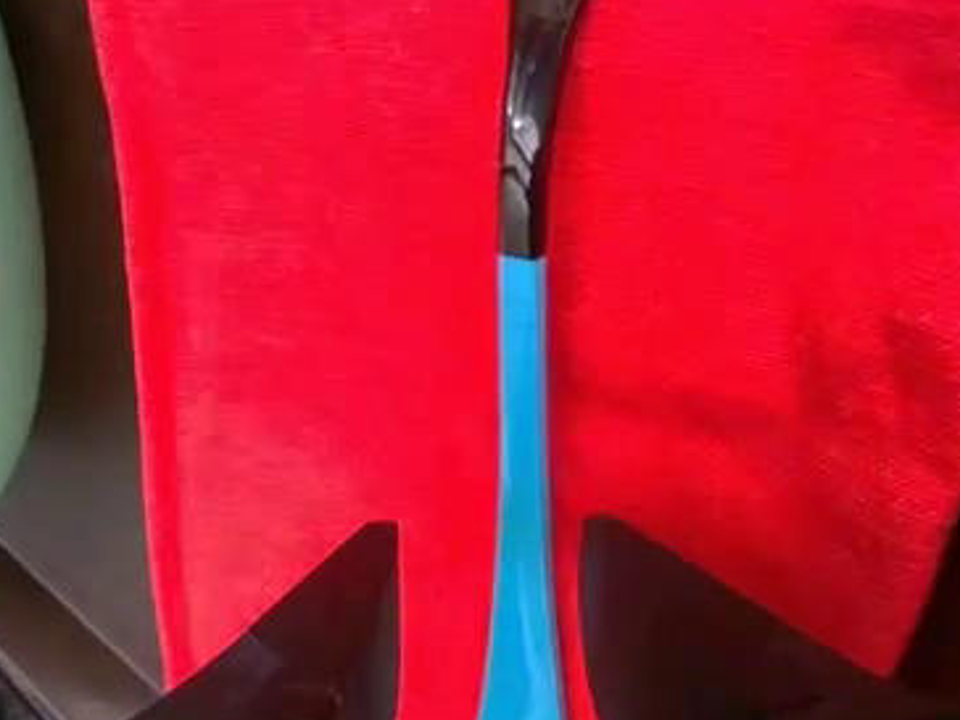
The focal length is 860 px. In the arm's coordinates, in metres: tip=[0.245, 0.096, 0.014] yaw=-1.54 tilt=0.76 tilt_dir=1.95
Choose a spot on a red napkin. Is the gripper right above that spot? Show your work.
Red napkin: pixel (309, 243)
Going straight down, the gripper lands at: (525, 515)
Offset right in the picture ≈ -0.040 m
Offset up in the picture ≈ 0.027 m
Picture right, in the arm's axes = (cos(yaw), sin(yaw)) = (cos(-1.54), sin(-1.54)) = (0.031, -1.000)
Picture up, in the arm's axes = (-sin(yaw), cos(yaw)) = (1.000, 0.031)
Move = offset right * picture right + offset up * picture up = -0.040 * (0.031, -1.000) + 0.027 * (1.000, 0.031) = (0.026, 0.041) m
Goal = tip + move = (0.245, 0.096) + (0.026, 0.041) = (0.271, 0.137) m
Distance to move = sqrt(0.026^2 + 0.041^2) = 0.049 m
Lined up (within 0.02 m)? 0.049 >= 0.02, so no
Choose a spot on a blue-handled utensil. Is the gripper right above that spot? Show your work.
Blue-handled utensil: pixel (518, 586)
Going straight down, the gripper lands at: (525, 515)
Offset right in the picture ≈ 0.001 m
Offset up in the picture ≈ -0.012 m
Picture right, in the arm's axes = (cos(yaw), sin(yaw)) = (cos(-1.54), sin(-1.54)) = (0.031, -1.000)
Picture up, in the arm's axes = (-sin(yaw), cos(yaw)) = (1.000, 0.031)
Move = offset right * picture right + offset up * picture up = 0.001 * (0.031, -1.000) + (-0.012) * (1.000, 0.031) = (-0.012, -0.001) m
Goal = tip + move = (0.245, 0.096) + (-0.012, -0.001) = (0.233, 0.095) m
Distance to move = sqrt((-0.012)^2 + (-0.001)^2) = 0.012 m
Lined up (within 0.02 m)? 0.012 < 0.02, so yes
